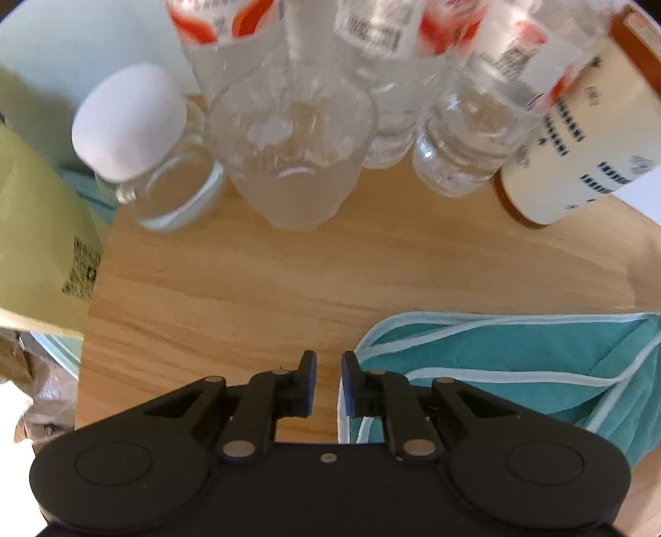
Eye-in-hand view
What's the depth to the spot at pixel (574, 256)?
17.4 cm

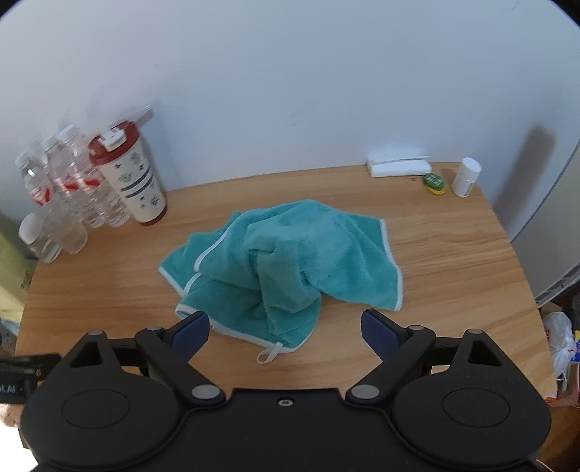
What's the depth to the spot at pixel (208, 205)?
46.7 cm

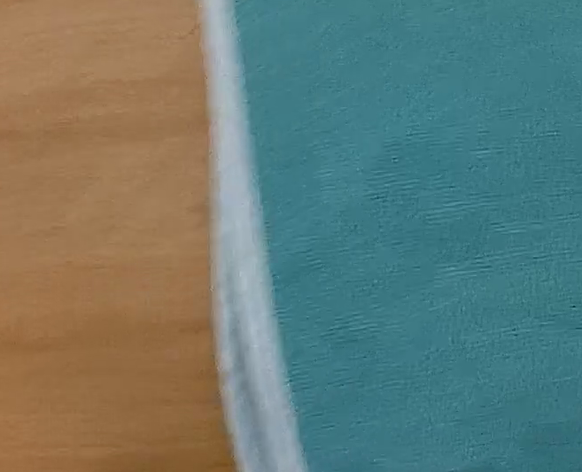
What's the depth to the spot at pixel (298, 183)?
16.0 cm

